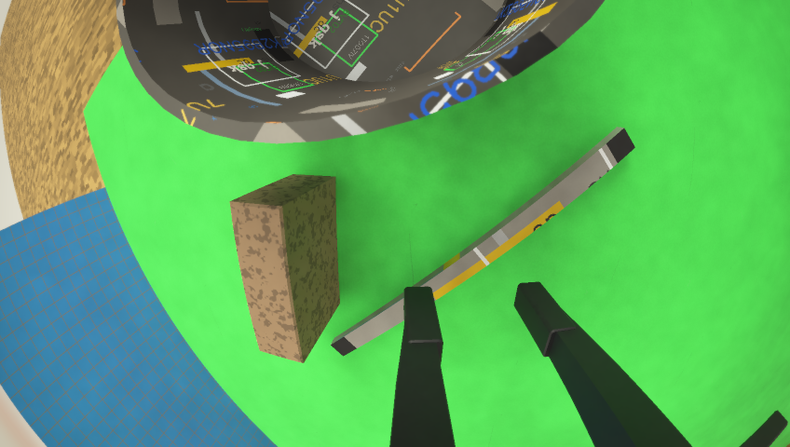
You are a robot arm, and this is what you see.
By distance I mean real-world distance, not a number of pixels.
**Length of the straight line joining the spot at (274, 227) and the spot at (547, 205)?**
10 centimeters.

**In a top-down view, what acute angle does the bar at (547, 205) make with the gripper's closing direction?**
43°.

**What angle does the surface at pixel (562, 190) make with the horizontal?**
0°.

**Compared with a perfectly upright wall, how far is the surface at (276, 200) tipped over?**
0°.

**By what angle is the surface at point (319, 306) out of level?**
90°.

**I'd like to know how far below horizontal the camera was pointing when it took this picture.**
68°.

